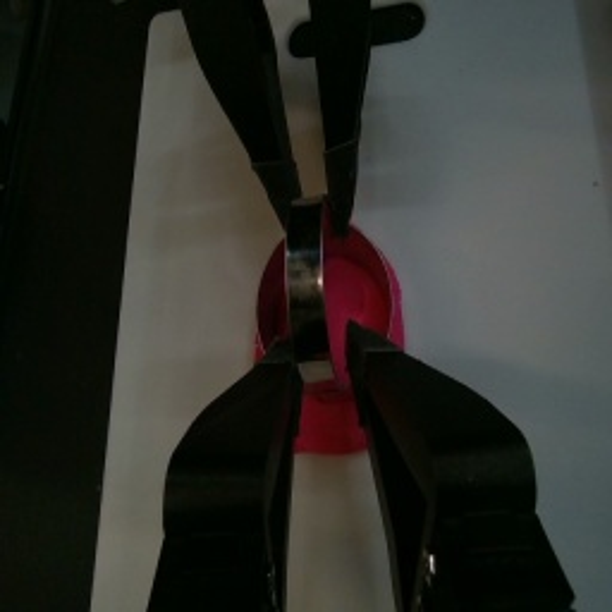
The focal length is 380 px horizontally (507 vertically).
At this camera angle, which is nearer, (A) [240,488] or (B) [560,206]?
(A) [240,488]

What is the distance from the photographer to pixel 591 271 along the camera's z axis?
7.48 inches

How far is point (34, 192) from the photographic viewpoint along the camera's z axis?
26.9 cm

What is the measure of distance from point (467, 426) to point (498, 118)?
188 millimetres

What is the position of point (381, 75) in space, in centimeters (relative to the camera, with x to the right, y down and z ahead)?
(4.9, -11.0, 23.5)

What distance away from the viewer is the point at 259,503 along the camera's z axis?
0.230 feet

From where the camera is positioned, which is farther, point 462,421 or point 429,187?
point 429,187

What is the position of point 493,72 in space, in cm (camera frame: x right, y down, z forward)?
(11.4, -10.5, 22.2)

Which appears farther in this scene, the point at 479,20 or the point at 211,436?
the point at 479,20

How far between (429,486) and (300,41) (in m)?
0.24

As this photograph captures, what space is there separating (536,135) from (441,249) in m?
0.07

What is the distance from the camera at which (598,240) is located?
0.19 m

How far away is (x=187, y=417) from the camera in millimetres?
214

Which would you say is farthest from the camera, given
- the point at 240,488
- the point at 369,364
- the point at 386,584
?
the point at 386,584

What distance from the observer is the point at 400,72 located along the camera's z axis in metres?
0.23

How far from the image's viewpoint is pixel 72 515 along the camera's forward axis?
8.43 inches

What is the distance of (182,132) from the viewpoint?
0.836 feet

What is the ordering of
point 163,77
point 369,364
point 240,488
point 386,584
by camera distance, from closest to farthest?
point 240,488 → point 369,364 → point 386,584 → point 163,77

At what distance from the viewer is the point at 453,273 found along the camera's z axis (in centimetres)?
20.2

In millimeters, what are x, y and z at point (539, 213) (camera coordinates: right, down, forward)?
(127, -38, 201)

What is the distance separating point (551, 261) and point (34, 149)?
0.35 metres

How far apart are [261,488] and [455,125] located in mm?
207
